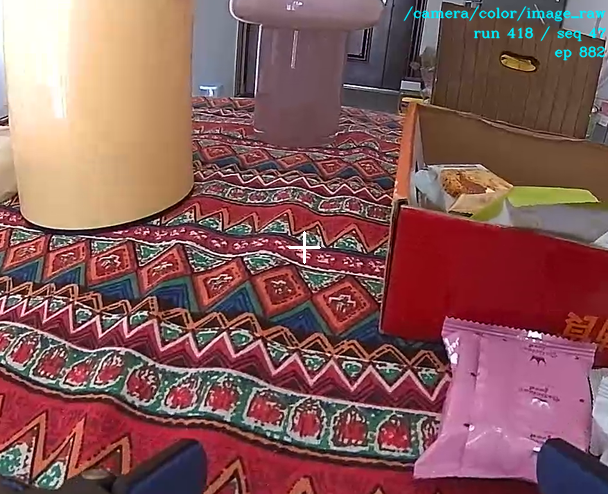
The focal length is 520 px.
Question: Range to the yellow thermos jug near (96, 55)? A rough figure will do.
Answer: 11 inches.

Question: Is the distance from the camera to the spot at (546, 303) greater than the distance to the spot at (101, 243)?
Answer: No.

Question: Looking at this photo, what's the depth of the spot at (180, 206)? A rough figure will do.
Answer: 15 inches.

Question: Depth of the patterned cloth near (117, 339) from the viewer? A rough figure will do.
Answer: 9 inches.

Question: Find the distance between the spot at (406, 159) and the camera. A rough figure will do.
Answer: 10 inches.

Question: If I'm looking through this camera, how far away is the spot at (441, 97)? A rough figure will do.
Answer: 45 inches.

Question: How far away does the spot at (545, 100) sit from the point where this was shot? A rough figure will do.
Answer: 43 inches.

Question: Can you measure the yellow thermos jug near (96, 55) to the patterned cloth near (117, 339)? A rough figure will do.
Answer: 7 inches.

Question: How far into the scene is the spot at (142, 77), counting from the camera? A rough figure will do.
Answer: 12 inches.

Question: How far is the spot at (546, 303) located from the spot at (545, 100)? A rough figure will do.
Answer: 41 inches.

